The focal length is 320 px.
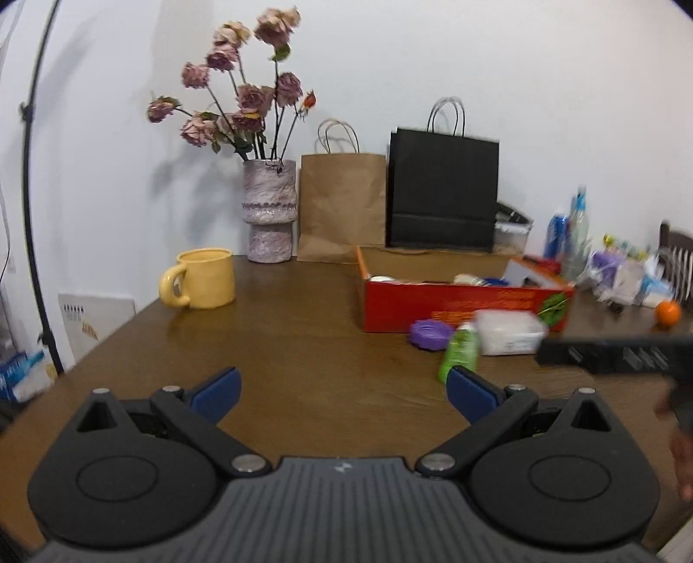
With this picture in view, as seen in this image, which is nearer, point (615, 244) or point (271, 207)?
point (271, 207)

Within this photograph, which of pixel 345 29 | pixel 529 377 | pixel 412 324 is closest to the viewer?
pixel 529 377

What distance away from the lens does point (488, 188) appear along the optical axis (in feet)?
2.213

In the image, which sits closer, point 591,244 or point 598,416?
point 598,416

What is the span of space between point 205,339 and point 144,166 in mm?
700

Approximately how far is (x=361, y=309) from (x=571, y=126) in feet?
2.858

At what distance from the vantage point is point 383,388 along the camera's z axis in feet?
0.999

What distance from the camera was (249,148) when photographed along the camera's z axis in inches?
25.59

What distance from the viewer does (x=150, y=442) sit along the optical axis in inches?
2.30

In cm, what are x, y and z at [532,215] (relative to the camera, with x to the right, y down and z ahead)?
(53.7, -21.3, 80.1)

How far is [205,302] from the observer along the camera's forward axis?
46.5cm

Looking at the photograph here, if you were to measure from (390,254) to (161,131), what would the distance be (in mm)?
730

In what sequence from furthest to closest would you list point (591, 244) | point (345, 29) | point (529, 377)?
point (591, 244)
point (345, 29)
point (529, 377)

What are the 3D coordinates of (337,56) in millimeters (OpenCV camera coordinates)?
(-20, -597, 674)

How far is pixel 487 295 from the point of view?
0.398m

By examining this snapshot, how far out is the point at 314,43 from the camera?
0.661 meters

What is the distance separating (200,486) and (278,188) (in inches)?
27.31

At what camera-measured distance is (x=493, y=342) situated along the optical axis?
347 mm

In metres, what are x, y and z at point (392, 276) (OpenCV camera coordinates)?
(0.091, -0.026, 0.625)

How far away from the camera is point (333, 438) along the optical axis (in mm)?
237

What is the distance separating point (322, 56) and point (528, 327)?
777 mm

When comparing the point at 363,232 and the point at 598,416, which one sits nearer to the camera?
the point at 598,416

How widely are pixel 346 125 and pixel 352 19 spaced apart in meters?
0.323
